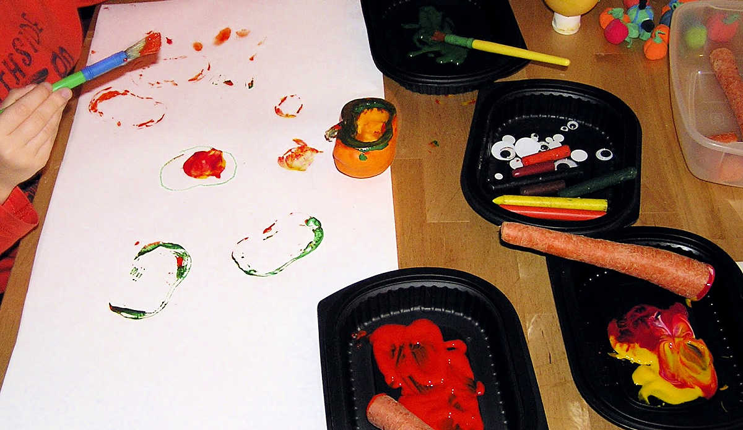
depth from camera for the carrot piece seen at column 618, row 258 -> Approximately 0.776m.
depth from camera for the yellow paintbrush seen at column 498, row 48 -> Approximately 0.914m.
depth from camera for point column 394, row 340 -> Approximately 0.782m.
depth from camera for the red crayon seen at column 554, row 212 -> Approximately 0.829m.
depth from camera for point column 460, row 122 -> Approximately 0.910m.
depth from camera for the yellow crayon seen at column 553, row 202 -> Approximately 0.829m.
